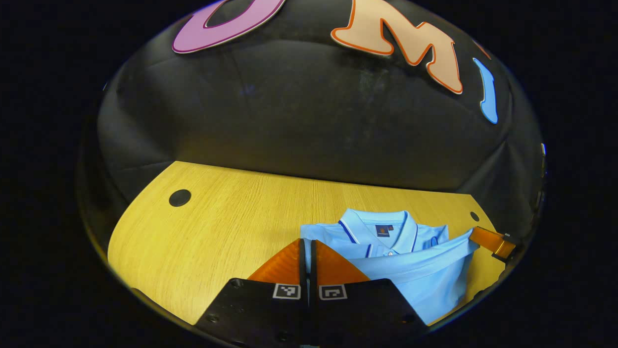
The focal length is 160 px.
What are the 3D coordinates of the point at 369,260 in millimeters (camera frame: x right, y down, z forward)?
(73, 118, 155)

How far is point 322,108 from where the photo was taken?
243 millimetres

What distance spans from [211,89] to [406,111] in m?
0.363

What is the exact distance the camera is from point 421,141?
0.270m

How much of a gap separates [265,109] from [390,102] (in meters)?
0.218

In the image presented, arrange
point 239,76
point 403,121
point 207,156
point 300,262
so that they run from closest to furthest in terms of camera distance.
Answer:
point 300,262 < point 239,76 < point 403,121 < point 207,156

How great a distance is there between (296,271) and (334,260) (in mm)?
31

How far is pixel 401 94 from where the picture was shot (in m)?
0.215

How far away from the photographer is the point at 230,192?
11.03 inches

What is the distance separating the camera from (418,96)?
20.9cm

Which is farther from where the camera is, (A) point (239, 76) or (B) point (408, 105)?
(B) point (408, 105)

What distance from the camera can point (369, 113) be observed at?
24.5 cm

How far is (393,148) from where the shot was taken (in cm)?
29.0

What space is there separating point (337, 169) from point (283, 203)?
0.137m

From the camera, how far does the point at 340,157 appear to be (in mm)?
307

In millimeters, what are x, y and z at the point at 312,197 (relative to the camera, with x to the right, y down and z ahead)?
(8, 52, 303)

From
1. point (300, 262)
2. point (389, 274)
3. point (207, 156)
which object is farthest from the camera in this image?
point (207, 156)

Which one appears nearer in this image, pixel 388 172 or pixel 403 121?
pixel 403 121

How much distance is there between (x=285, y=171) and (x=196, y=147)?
8.53 inches

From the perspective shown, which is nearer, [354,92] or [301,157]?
[354,92]

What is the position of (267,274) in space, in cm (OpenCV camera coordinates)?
(-2.6, 7.2, 7.9)

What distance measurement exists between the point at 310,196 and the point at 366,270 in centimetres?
19.0

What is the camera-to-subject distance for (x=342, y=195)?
320 mm
